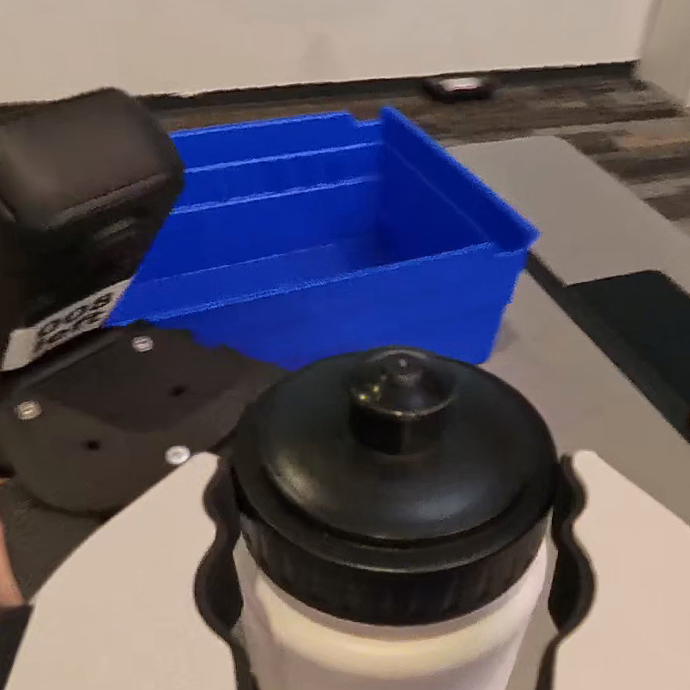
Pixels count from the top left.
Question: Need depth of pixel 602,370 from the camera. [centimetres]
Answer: The depth is 49.8cm.

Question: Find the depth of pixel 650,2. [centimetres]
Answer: 337.6cm from the camera.

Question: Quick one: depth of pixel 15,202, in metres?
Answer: I'd estimate 0.148m.

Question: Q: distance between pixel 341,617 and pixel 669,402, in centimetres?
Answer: Looks like 41.7cm.

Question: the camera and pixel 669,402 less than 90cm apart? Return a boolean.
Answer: true

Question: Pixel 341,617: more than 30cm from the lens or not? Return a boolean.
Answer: false

